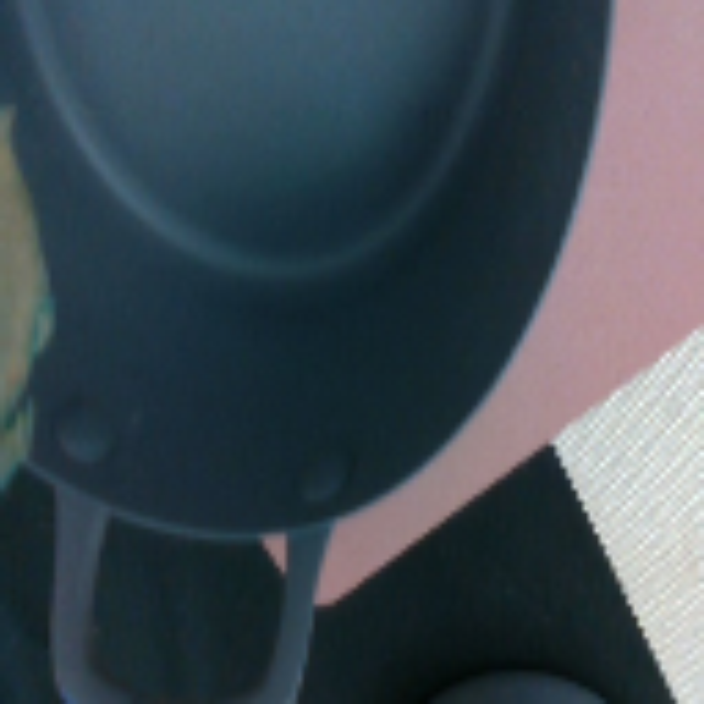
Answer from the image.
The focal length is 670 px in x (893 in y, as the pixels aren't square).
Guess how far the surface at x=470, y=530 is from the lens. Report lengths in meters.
0.253
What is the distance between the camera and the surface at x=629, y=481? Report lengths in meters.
0.257
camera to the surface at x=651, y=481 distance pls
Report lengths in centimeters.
25.9
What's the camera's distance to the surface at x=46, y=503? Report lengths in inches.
9.0
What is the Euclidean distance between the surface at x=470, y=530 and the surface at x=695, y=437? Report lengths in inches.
3.5
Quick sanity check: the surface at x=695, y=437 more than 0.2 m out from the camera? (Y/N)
Y.
